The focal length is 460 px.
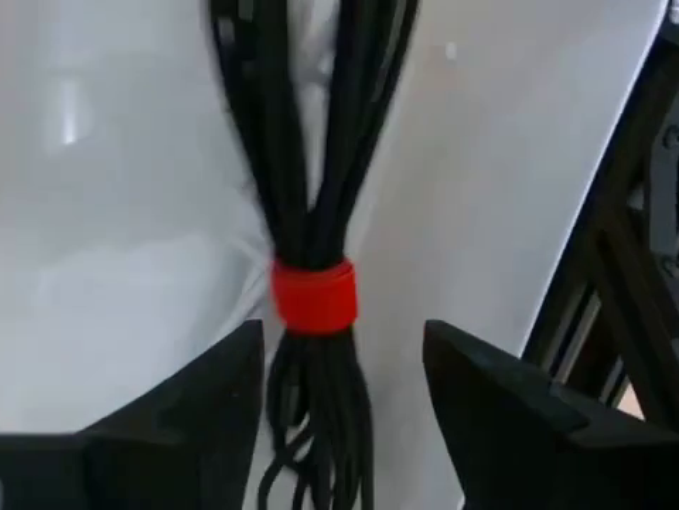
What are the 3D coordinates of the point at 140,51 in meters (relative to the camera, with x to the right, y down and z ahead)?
(-0.056, -0.057, 0.124)

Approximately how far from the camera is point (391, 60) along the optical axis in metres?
0.100

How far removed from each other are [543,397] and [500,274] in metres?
0.073

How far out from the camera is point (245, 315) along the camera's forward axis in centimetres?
15.9

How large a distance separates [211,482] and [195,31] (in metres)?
0.117

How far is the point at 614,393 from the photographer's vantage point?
0.240 m

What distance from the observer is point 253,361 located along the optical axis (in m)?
0.088

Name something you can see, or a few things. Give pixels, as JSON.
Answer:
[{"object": "red tie", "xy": [313, 299]}]

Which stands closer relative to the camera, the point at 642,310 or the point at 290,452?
the point at 290,452

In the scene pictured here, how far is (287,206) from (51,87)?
76 mm

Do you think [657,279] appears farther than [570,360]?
No

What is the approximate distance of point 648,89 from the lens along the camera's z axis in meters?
0.201

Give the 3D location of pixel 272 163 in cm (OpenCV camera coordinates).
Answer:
(-1.5, -2.0, 10.2)

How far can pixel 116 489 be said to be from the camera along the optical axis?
0.037 meters

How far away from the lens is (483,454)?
0.080 metres

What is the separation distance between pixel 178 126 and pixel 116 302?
60mm

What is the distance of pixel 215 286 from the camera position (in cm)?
15.5

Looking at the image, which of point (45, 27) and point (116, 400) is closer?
point (45, 27)
